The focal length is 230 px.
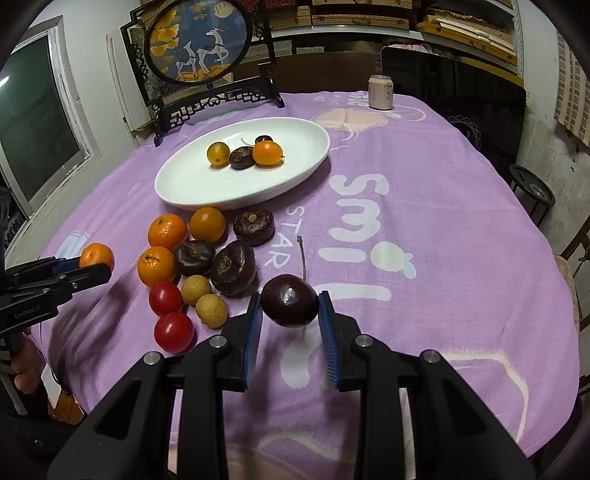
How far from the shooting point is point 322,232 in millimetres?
212

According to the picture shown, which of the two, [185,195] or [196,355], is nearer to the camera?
[196,355]

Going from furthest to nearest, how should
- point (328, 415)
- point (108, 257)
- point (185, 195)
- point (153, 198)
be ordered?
point (153, 198)
point (185, 195)
point (108, 257)
point (328, 415)

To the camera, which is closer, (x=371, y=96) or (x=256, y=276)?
(x=256, y=276)

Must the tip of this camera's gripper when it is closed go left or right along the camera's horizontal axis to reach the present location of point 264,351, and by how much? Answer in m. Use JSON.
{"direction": "left", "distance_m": 0.020}

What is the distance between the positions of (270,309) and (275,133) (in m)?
0.339

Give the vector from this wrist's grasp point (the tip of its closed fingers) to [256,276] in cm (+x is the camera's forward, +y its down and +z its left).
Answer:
(5.8, -0.7, 3.1)

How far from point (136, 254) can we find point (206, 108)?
1.785 ft

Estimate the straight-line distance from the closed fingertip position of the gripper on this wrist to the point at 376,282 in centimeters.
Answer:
7.4

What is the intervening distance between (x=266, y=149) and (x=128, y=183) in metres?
0.318

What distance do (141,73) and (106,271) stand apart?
0.626 meters

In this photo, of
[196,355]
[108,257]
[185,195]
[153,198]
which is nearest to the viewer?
[196,355]

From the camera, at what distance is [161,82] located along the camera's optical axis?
3.832 feet

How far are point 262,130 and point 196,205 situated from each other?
235mm

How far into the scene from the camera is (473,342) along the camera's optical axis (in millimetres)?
112

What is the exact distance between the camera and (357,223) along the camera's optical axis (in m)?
0.212

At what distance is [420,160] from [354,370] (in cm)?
31.1

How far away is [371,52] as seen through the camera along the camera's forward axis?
2.734 ft

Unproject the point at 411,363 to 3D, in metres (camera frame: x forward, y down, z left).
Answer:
(0.065, 0.044, -0.043)

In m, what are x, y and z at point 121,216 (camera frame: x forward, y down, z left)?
(0.275, -0.038, 0.260)

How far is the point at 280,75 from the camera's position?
1030 millimetres

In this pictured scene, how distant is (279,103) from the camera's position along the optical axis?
54.8cm

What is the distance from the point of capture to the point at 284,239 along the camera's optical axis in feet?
0.700

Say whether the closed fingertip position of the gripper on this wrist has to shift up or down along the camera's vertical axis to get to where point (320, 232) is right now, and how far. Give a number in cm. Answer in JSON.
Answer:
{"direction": "up", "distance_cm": 4.4}

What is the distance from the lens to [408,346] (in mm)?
126

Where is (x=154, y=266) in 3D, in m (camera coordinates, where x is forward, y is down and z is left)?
(0.170, 0.022, 0.119)

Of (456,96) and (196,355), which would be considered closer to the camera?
(196,355)
